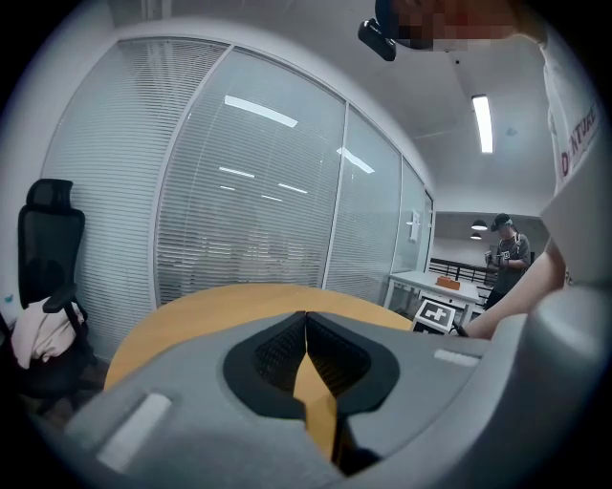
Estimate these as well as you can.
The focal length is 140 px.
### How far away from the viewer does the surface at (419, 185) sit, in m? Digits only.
2.09

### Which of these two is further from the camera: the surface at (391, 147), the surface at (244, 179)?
surface at (391, 147)

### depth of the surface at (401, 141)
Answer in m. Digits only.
1.67

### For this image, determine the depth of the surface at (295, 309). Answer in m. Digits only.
0.57

